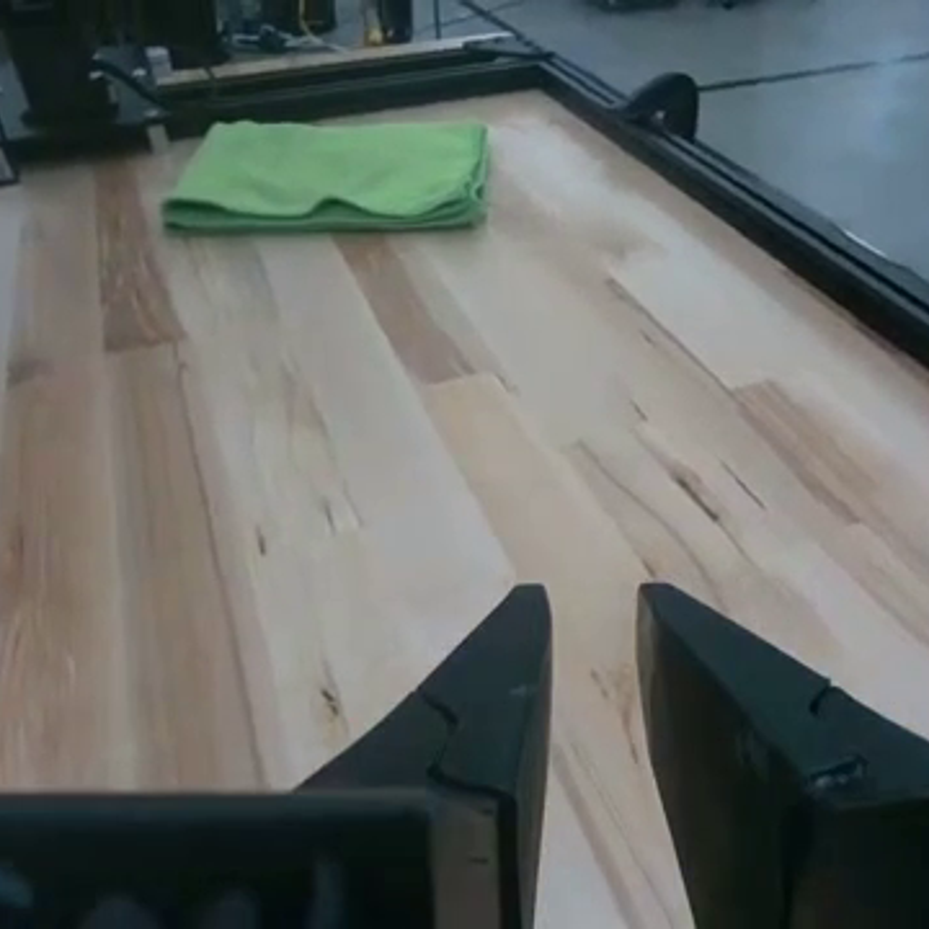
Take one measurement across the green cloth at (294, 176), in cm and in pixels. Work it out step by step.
True size ≈ 19.0 cm
Edges: (181, 176), (483, 176)
Size in pixels = 483 − 181 = 302 px
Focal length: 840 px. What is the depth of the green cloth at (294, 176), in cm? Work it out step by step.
Distance = focal length × true size ÷ size in pixels = 840 × 19.0 ÷ 302 = 52.8 cm
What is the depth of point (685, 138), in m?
0.624
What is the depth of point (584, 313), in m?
0.431
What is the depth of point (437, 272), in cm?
46.6
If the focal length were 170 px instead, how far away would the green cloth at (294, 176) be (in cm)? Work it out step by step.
Distance = focal length × true size ÷ size in pixels = 170 × 19.0 ÷ 302 = 10.7 cm
